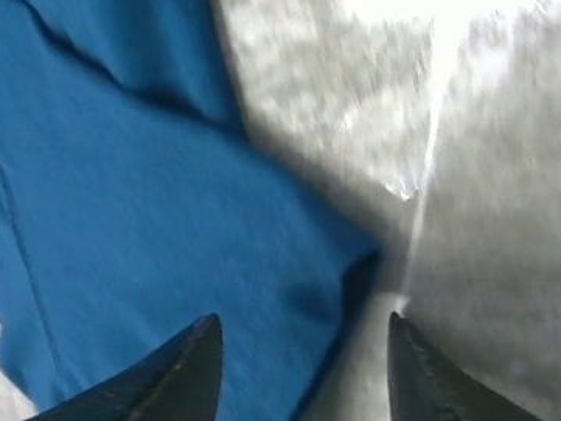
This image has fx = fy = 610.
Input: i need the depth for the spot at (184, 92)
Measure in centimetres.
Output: About 16.3 cm
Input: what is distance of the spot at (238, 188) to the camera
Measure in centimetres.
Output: About 15.9 cm
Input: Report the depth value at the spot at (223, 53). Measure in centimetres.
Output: About 15.7 cm
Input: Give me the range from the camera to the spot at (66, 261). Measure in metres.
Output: About 0.253 m
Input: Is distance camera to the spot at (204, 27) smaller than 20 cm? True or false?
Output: True
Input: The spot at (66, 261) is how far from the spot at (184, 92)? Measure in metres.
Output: About 0.121 m
